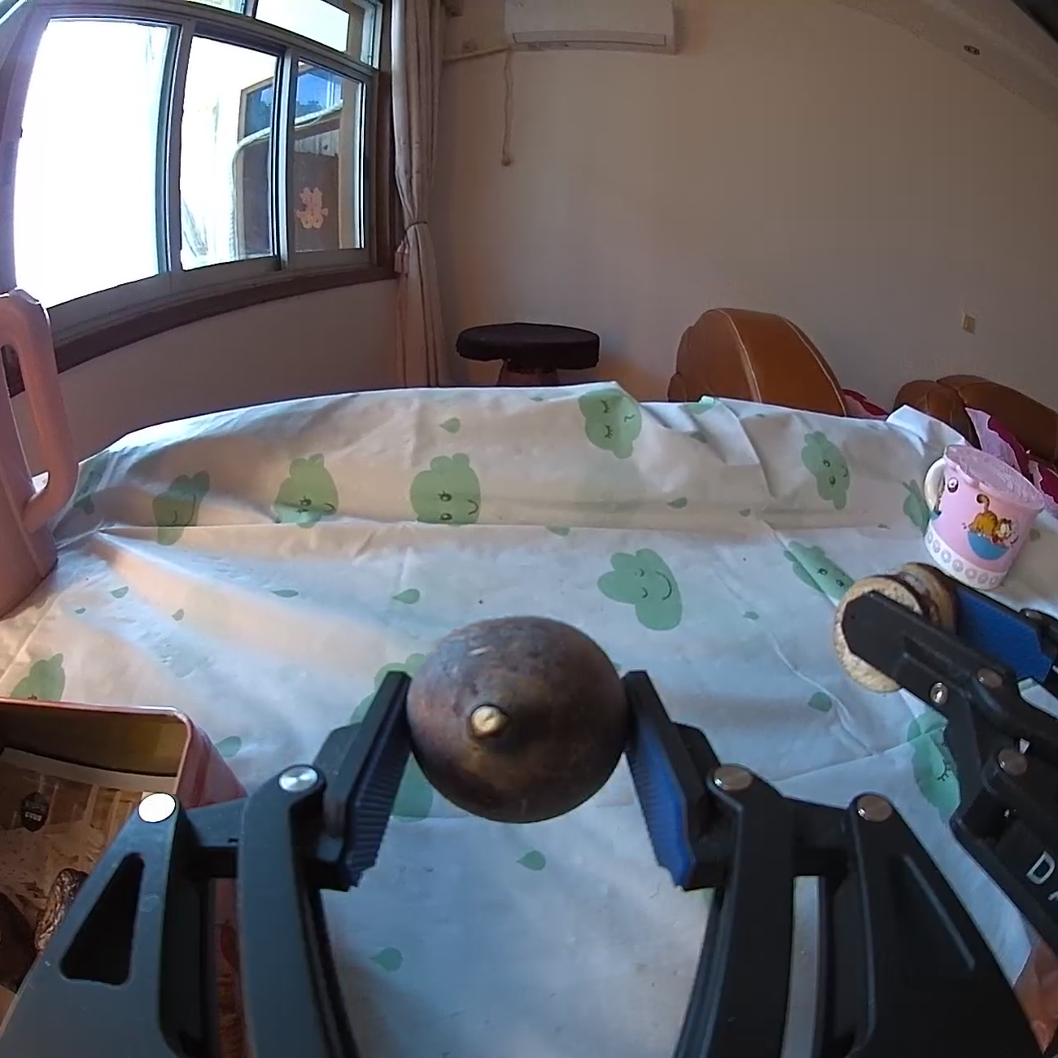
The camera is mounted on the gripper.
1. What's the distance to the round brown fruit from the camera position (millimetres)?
about 87 millimetres
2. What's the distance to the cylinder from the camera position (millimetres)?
about 101 millimetres
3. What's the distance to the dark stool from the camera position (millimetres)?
about 1820 millimetres
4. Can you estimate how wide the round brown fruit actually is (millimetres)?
about 45 millimetres
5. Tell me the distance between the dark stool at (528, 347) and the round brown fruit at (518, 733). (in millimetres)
about 1931 millimetres
